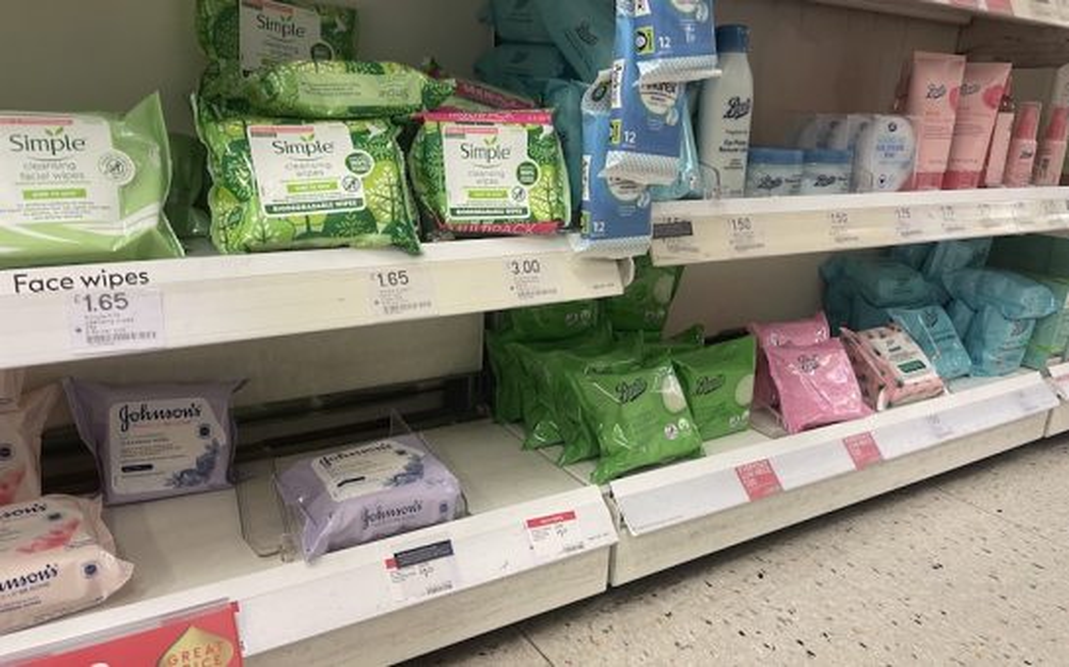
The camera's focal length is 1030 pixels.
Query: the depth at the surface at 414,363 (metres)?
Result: 1.426 m or so.
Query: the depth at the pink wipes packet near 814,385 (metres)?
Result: 1.472 m or so.
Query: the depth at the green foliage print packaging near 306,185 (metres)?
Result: 1.013 m or so.
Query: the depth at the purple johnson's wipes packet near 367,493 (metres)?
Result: 1.128 m or so.
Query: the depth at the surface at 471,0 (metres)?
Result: 1.357 m or so.
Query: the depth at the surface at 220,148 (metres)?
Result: 1.010 m or so.
